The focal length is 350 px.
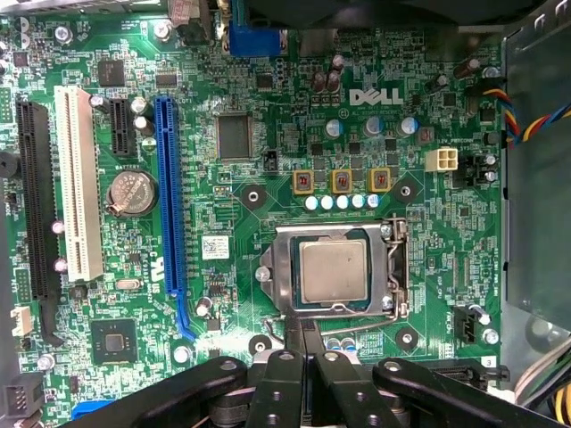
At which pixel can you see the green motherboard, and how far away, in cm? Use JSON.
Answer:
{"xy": [268, 99], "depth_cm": 17.1}

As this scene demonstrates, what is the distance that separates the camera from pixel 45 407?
0.175 meters

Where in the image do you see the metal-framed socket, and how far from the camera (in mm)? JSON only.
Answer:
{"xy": [397, 267], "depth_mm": 177}

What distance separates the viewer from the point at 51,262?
0.163m

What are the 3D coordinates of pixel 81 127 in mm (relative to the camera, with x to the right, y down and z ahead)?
(-91, -42, 157)

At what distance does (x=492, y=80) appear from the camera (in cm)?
16.6

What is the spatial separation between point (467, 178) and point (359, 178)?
0.051 m

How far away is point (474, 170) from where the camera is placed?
17.0 centimetres

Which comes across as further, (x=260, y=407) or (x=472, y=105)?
(x=472, y=105)

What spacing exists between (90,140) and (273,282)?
0.360 feet

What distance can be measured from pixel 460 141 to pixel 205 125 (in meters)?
0.127

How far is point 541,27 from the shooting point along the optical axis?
159 mm

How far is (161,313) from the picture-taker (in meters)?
0.175

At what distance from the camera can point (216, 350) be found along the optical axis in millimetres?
177

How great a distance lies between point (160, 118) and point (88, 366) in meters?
0.127

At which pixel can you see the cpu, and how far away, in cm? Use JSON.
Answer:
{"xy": [332, 271], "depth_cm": 17.1}

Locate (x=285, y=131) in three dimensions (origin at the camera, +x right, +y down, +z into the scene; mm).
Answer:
(1, -43, 172)

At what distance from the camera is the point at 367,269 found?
0.173 metres

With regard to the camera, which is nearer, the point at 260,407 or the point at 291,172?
the point at 260,407
